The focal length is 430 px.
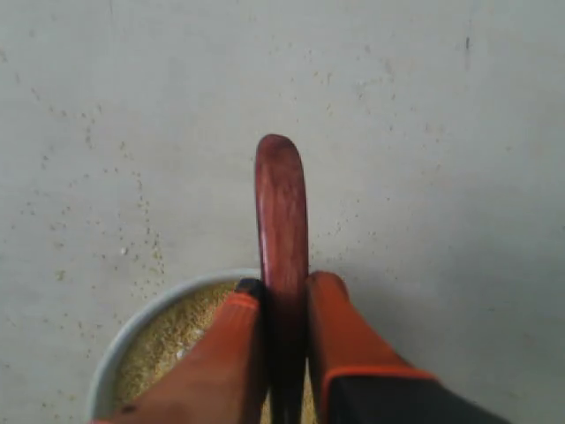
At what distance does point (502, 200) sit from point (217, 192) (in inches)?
7.33

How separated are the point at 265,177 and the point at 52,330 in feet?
0.603

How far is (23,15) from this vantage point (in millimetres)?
223

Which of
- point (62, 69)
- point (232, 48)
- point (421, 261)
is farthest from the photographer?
point (421, 261)

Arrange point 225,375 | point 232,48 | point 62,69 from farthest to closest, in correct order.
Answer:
1. point 232,48
2. point 62,69
3. point 225,375

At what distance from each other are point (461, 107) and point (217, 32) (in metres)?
0.159

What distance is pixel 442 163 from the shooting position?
277 mm

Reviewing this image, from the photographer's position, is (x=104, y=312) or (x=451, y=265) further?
(x=451, y=265)

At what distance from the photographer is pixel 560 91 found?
298mm

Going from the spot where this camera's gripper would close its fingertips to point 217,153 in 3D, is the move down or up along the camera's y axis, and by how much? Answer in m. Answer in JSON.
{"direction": "up", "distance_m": 0.056}

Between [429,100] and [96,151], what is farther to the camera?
[429,100]

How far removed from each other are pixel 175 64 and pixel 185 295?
0.126 metres

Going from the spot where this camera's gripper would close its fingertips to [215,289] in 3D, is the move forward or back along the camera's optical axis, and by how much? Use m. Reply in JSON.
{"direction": "forward", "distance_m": 0.075}

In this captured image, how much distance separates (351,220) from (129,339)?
0.140 metres

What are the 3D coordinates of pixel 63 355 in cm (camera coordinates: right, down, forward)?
(-11.4, 8.4, 22.9)

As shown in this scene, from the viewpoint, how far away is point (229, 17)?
247 mm

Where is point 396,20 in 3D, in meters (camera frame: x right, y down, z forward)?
(0.071, -0.106, 0.270)

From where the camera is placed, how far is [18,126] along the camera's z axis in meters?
0.221

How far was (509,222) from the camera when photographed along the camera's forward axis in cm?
28.9

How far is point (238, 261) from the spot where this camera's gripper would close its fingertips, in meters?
0.130

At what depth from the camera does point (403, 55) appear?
270 millimetres

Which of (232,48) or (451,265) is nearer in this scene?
(232,48)

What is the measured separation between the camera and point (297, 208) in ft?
0.338

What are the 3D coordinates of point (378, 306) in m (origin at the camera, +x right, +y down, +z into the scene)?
(0.060, 0.070, 0.268)

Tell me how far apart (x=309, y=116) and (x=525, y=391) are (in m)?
0.236

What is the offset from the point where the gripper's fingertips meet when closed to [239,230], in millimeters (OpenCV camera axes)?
(-25, -13, 127)

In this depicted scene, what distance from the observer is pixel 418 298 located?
27.4 cm
